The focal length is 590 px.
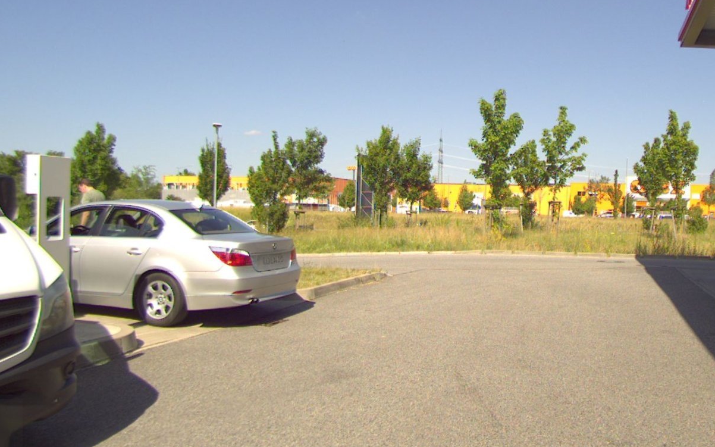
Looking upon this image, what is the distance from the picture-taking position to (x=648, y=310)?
26.5ft

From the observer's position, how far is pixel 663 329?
693 centimetres

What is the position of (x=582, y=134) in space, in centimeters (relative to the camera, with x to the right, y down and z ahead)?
(1078, -413, 2696)

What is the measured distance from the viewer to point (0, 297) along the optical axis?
3354mm

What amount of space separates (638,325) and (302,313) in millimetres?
4443

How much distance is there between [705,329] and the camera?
22.3ft

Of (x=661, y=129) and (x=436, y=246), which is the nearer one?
(x=436, y=246)

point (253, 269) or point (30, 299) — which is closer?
point (30, 299)

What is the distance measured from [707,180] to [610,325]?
69652 mm

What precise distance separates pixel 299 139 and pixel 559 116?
48.1ft

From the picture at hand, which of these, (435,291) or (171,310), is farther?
(435,291)

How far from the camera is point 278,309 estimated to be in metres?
8.63

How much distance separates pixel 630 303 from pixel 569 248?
11.5m

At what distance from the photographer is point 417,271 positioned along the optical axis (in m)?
13.5

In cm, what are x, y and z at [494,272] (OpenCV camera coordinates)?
(320, 109, 1341)

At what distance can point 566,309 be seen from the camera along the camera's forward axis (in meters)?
8.34

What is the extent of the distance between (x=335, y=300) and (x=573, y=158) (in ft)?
68.4

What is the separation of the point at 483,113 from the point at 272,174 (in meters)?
11.2

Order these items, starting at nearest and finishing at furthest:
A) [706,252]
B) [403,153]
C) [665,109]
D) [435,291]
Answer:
[435,291] < [706,252] < [665,109] < [403,153]

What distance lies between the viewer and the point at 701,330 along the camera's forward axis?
6.73m

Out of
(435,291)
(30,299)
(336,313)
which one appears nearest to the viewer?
(30,299)

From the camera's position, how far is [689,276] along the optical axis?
39.7 ft

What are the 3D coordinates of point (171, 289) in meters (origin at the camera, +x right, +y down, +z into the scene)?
(-2.16, 0.74, 7.32)
